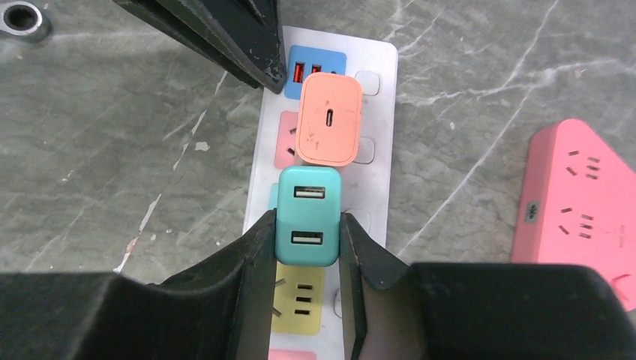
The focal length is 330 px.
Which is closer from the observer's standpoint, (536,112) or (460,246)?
(460,246)

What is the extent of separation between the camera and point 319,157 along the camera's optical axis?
0.153 meters

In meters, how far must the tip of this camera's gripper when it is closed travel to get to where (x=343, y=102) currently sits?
0.059

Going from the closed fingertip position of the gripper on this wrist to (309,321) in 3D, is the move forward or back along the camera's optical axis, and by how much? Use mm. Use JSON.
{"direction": "forward", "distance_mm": 27}

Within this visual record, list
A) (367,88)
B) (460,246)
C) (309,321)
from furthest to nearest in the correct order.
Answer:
(460,246) > (367,88) > (309,321)

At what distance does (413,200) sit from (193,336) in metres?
0.192

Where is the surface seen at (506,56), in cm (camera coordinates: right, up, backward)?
(15.1, 10.1, -26.7)

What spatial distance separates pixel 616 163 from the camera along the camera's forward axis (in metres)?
0.224

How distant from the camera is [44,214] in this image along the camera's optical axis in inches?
6.99

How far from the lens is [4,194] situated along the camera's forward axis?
0.175m

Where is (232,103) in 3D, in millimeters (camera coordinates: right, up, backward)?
(-59, 48, -210)

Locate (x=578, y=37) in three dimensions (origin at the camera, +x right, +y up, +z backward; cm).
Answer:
(22.8, 12.7, -28.8)

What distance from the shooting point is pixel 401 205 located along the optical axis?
0.736 ft

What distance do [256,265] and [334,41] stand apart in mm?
153

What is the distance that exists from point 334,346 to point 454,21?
10.04 inches

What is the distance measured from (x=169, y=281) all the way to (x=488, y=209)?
0.227m

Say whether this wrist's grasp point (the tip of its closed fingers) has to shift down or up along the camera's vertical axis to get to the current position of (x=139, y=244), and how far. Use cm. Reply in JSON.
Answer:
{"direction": "down", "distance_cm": 1.9}

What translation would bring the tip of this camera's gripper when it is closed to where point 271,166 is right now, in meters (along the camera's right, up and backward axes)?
(-0.024, 0.025, -0.036)

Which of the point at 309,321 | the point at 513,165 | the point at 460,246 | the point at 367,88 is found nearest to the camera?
the point at 309,321

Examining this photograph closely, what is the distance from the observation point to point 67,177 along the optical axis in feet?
0.600

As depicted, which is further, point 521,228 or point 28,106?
point 521,228

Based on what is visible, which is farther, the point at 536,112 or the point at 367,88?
the point at 536,112

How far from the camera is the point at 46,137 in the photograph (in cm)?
18.4

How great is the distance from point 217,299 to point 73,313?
0.030 metres

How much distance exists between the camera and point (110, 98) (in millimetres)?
195

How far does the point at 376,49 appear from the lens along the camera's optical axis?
0.664ft

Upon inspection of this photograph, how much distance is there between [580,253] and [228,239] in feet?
0.737
